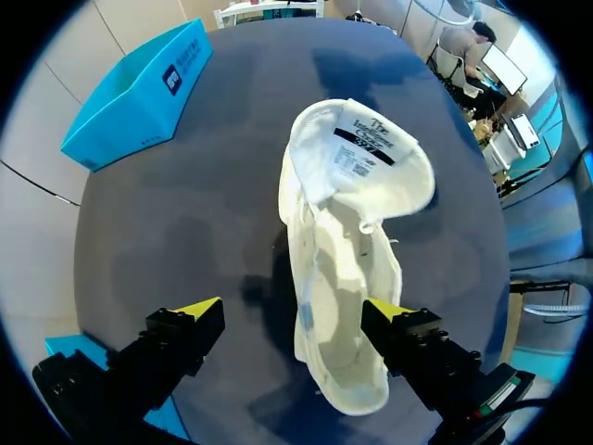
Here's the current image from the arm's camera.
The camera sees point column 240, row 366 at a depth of 196 mm.
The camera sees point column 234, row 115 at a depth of 283 mm.
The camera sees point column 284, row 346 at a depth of 203 mm.
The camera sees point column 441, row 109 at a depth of 283 mm.
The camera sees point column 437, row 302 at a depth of 204 mm.
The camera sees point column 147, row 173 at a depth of 266 mm.
